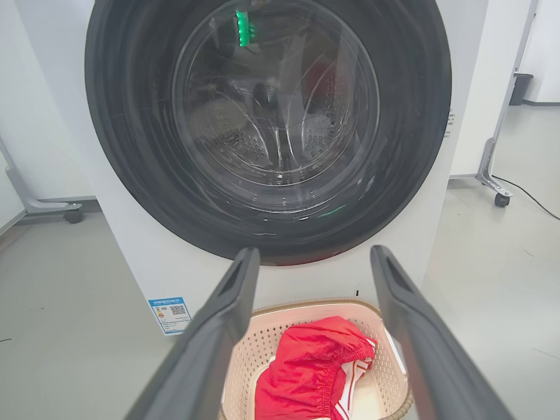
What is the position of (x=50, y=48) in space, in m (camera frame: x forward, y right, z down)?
(0.378, -0.286, -0.202)

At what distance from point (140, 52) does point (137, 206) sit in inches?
9.02

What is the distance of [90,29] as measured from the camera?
0.35 m

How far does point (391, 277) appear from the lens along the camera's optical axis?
76mm

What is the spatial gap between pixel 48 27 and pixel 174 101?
160 millimetres

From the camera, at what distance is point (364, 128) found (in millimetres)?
454

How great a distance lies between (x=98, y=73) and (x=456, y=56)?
1.554 ft

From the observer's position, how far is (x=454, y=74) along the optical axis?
0.40 meters

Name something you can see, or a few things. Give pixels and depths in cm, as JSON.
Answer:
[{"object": "washing machine door", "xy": [275, 104], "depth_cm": 45.4}]

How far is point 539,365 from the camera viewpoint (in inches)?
22.77

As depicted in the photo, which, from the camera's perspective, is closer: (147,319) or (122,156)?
(122,156)

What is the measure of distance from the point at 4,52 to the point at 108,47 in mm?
785

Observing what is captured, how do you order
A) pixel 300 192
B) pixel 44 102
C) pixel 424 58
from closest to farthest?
pixel 424 58, pixel 300 192, pixel 44 102

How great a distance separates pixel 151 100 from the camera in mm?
411

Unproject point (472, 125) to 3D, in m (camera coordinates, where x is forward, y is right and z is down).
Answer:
(1.059, 0.760, -0.337)

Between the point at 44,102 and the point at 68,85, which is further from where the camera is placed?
the point at 44,102

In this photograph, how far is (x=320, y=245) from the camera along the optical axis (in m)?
0.47

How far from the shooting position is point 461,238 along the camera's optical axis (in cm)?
102.3
